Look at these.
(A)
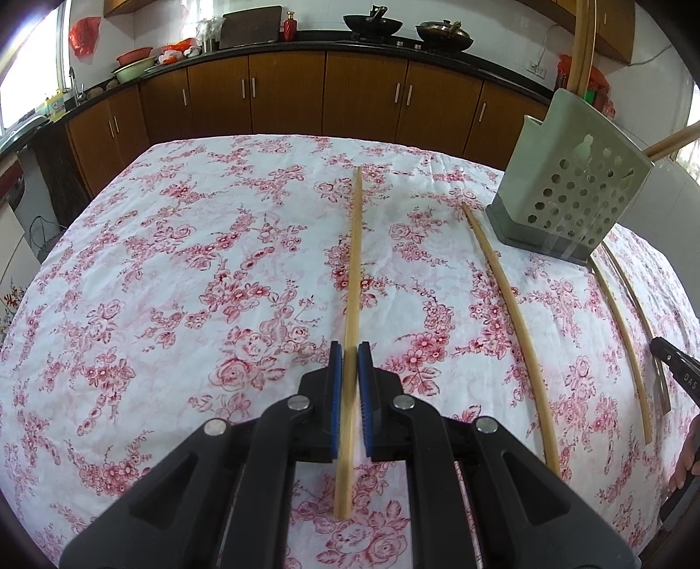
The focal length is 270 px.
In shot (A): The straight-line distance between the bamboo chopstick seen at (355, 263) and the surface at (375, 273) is 1.4cm.
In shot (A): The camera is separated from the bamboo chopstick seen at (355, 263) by 16.8cm.
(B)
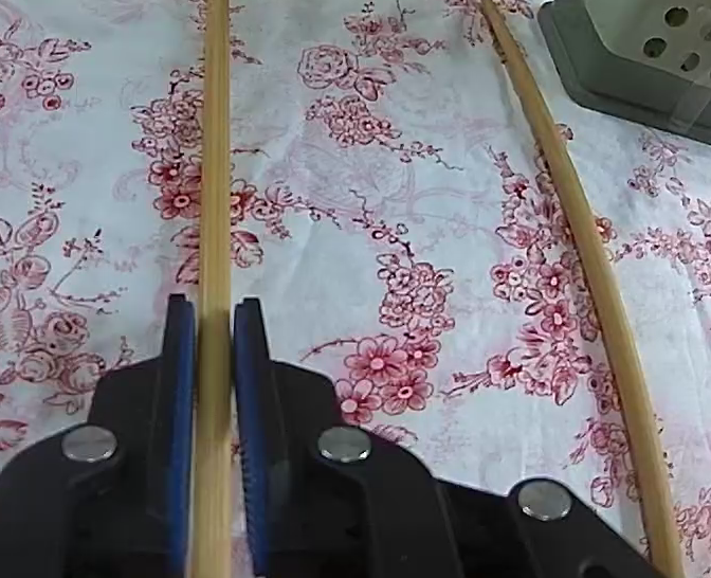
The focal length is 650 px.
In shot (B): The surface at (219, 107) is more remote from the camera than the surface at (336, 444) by 7.5cm.
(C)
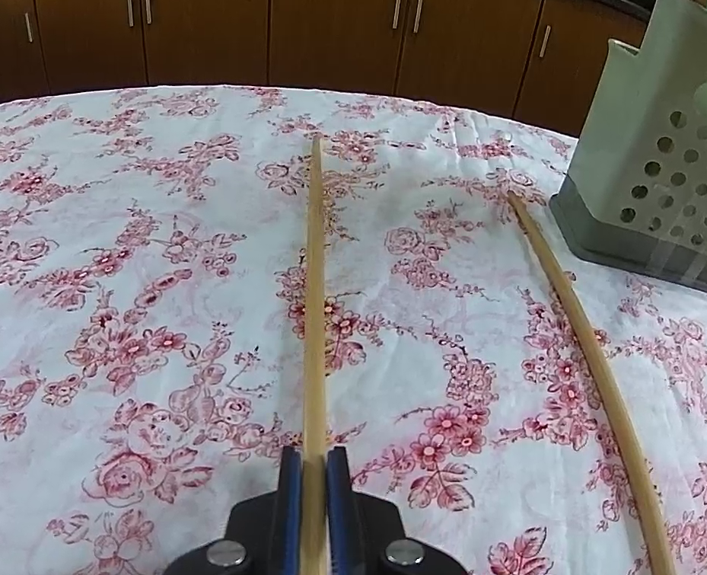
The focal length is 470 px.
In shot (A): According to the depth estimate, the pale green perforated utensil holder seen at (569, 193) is 15.3cm from the camera.
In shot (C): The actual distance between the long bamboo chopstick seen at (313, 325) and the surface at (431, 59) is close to 131.7cm.
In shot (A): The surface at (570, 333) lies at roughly 15.0cm from the camera.
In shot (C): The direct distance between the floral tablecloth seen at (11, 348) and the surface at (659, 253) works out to 30.6cm.
